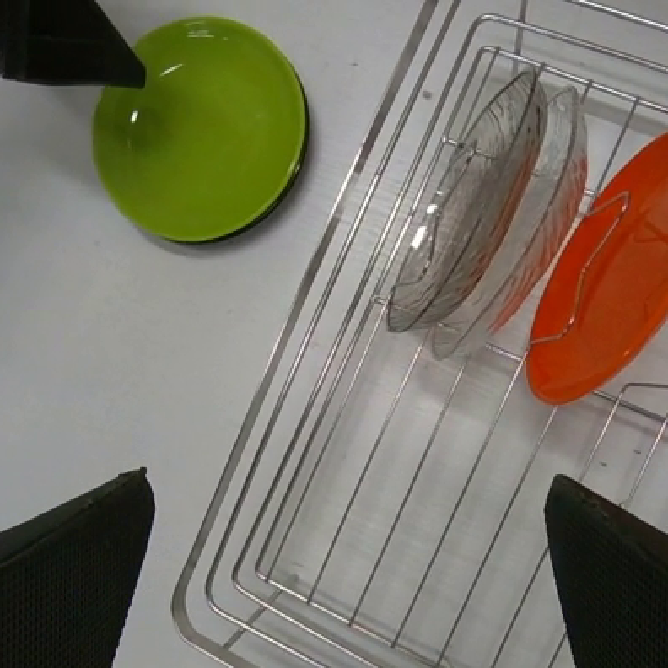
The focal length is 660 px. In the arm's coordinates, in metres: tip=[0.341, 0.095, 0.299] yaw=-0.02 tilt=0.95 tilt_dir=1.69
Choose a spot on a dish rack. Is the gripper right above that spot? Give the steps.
Dish rack: at (368, 569)
Spot straight below the gripper: (448, 461)
Gap right in the picture: about -0.053 m
Gap up in the picture: about -0.073 m
Picture right, in the arm's axes = (cos(yaw), sin(yaw)) = (cos(-0.02), sin(-0.02)) = (1.000, -0.020)
Picture up, in the arm's axes = (-sin(yaw), cos(yaw)) = (0.020, 1.000)
Move = gap right * picture right + gap up * picture up = -0.053 * (1.000, -0.020) + (-0.073) * (0.020, 1.000) = (-0.054, -0.072) m
Goal = tip + move = (0.341, 0.095) + (-0.054, -0.072) = (0.287, 0.023) m
Length of the move = sqrt((-0.054)^2 + (-0.072)^2) = 0.090 m
Lined up (within 0.02 m)? 0.090 >= 0.02, so no
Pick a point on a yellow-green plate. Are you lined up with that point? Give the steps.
Yellow-green plate: at (199, 150)
Spot straight below the gripper: (448, 461)
Gap right in the picture: about -0.171 m
Gap up in the picture: about 0.214 m
Picture right, in the arm's axes = (cos(yaw), sin(yaw)) = (cos(-0.02), sin(-0.02)) = (1.000, -0.020)
Picture up, in the arm's axes = (-sin(yaw), cos(yaw)) = (0.020, 1.000)
Move = gap right * picture right + gap up * picture up = -0.171 * (1.000, -0.020) + 0.214 * (0.020, 1.000) = (-0.167, 0.217) m
Goal = tip + move = (0.341, 0.095) + (-0.167, 0.217) = (0.174, 0.312) m
Length of the move = sqrt((-0.167)^2 + 0.217^2) = 0.274 m
Lined up (within 0.02 m)? 0.274 >= 0.02, so no
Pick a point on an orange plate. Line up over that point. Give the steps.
Orange plate: at (638, 274)
Spot straight below the gripper: (448, 461)
Gap right in the picture: about 0.100 m
Gap up in the picture: about 0.093 m
Picture right, in the arm's axes = (cos(yaw), sin(yaw)) = (cos(-0.02), sin(-0.02)) = (1.000, -0.020)
Picture up, in the arm's axes = (-sin(yaw), cos(yaw)) = (0.020, 1.000)
Move = gap right * picture right + gap up * picture up = 0.100 * (1.000, -0.020) + 0.093 * (0.020, 1.000) = (0.102, 0.091) m
Goal = tip + move = (0.341, 0.095) + (0.102, 0.091) = (0.443, 0.186) m
Length of the move = sqrt(0.102^2 + 0.091^2) = 0.137 m
Lined up before moving (within 0.02 m)? 0.137 >= 0.02, so no
